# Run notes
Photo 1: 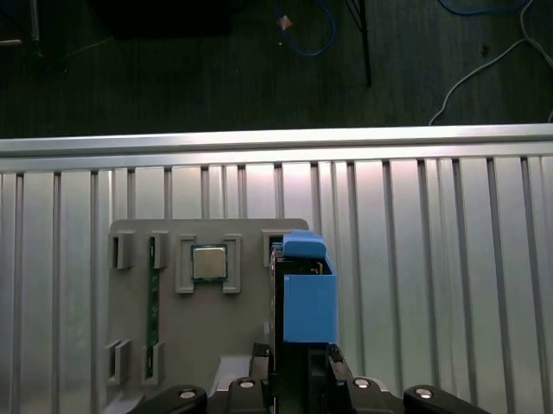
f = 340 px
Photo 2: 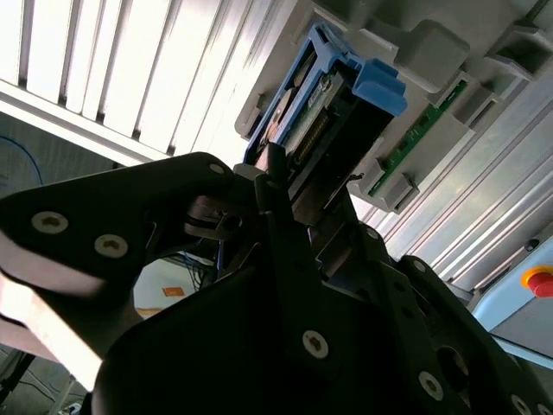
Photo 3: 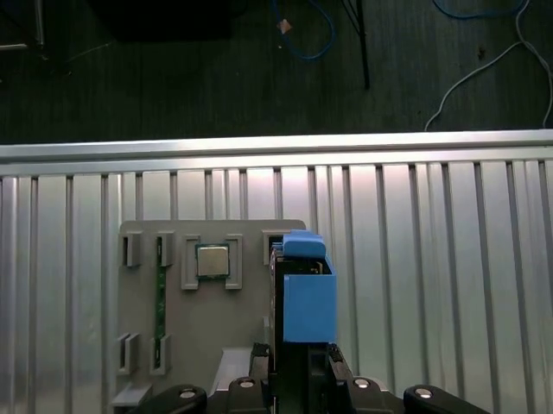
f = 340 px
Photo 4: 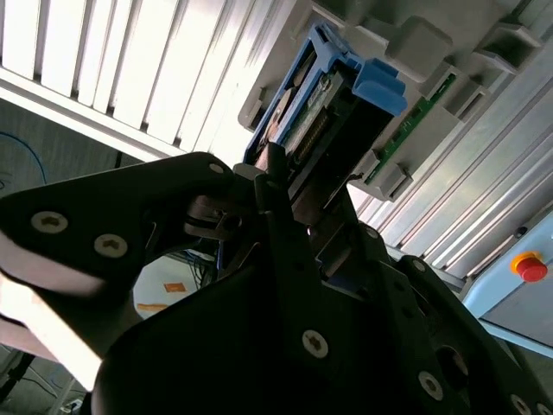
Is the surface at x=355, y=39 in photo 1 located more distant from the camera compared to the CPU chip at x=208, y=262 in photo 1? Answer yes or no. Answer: Yes.
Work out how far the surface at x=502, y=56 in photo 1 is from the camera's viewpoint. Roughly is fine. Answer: The surface at x=502, y=56 in photo 1 is at a depth of 127 centimeters.
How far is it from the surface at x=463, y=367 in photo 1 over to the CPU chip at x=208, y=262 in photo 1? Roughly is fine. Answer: The vector from the surface at x=463, y=367 in photo 1 to the CPU chip at x=208, y=262 in photo 1 has a length of 29 centimeters.
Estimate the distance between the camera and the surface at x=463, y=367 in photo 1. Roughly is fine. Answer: From where the picture was taken, the surface at x=463, y=367 in photo 1 is about 36 centimeters away.
